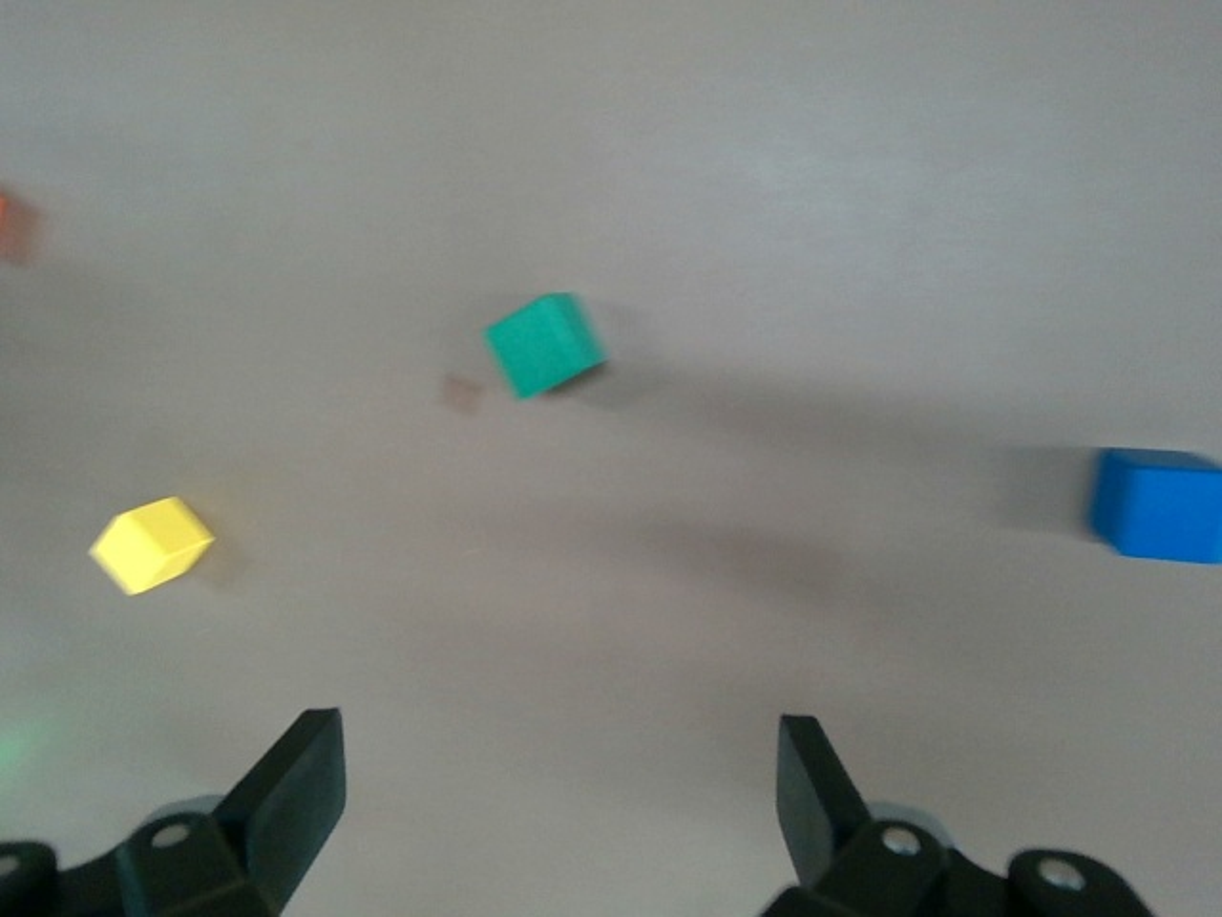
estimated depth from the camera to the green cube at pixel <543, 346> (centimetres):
44
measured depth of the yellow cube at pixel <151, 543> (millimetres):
567
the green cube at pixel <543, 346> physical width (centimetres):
6
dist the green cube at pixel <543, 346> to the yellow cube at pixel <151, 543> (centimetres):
36
